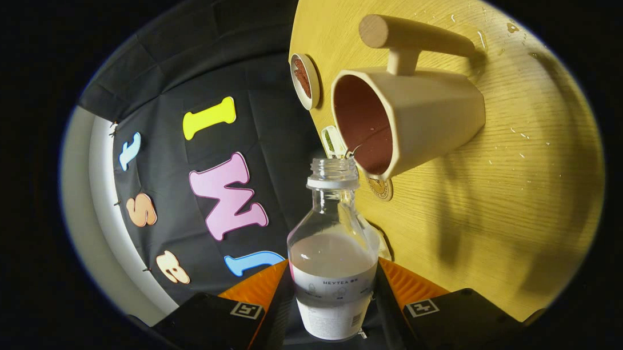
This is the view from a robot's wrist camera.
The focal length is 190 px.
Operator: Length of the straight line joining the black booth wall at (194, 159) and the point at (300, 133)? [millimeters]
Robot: 497 mm
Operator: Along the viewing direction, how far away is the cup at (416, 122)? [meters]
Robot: 0.076 m
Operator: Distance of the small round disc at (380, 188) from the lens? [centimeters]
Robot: 33.9 cm
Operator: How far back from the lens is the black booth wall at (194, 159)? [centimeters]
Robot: 72.1 cm
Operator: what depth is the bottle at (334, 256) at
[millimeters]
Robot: 96 mm
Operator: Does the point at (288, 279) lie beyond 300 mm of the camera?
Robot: nope
